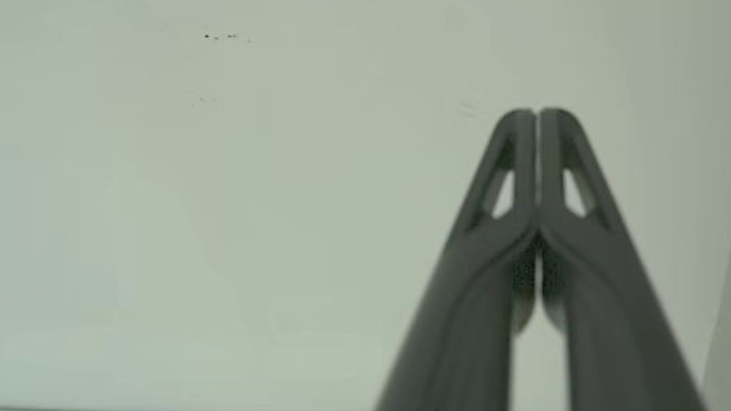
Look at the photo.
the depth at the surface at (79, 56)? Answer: 68.6 centimetres
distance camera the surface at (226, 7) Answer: 62.4 centimetres
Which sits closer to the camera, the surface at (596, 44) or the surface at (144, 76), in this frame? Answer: the surface at (596, 44)
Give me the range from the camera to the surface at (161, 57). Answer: 66.9 centimetres
